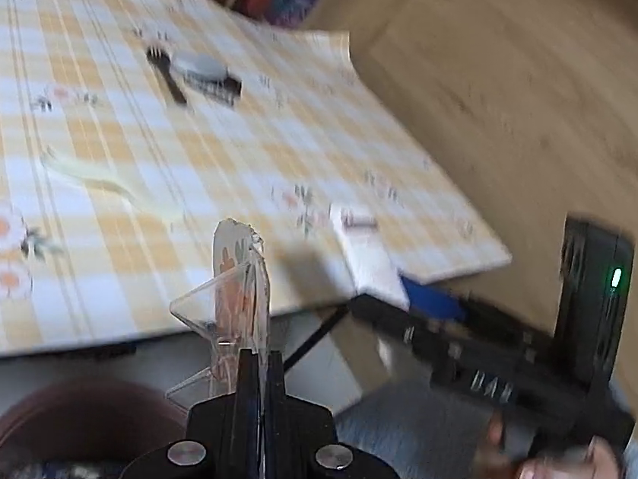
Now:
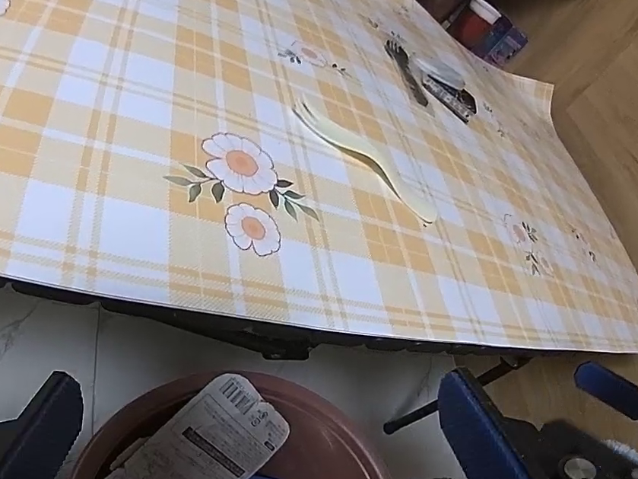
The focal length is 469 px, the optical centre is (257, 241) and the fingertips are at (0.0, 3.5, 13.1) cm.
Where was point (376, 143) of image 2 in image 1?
[122, 165]
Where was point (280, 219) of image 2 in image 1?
[30, 265]
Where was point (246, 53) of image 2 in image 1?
[0, 117]
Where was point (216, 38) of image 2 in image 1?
out of view
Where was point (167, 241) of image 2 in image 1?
out of view
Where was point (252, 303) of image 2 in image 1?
[13, 340]
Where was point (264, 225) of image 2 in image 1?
[17, 274]
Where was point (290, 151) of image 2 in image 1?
[37, 202]
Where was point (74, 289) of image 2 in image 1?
out of view
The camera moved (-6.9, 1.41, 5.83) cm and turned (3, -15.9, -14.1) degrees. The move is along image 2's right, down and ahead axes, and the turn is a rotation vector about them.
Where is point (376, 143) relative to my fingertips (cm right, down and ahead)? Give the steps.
In image 1: (122, 165)
Lens distortion: too large to triangulate
Depth by eye ≈ 30.4 cm
Right of the camera ≈ 8.0 cm
Down from the camera ≈ -6.6 cm
From the fingertips = (right, down, depth) - fingertips = (8.0, -6.6, 30.4) - (0.0, 3.5, 13.1) = (8.0, -10.1, 17.3) cm
Between the fingers? no
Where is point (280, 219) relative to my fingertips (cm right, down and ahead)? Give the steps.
In image 1: (30, 265)
Lens distortion: too large to triangulate
Depth by eye ≈ 21.2 cm
Right of the camera = (x - centre x) × depth / focal length = (280 - 257) × 21.2 / 469 = 1.0 cm
Down from the camera = (y - centre y) × depth / focal length = (219 - 241) × 21.2 / 469 = -1.0 cm
From the fingertips = (right, down, depth) - fingertips = (1.0, -1.0, 21.2) - (0.0, 3.5, 13.1) = (1.0, -4.5, 8.1) cm
Between the fingers? no
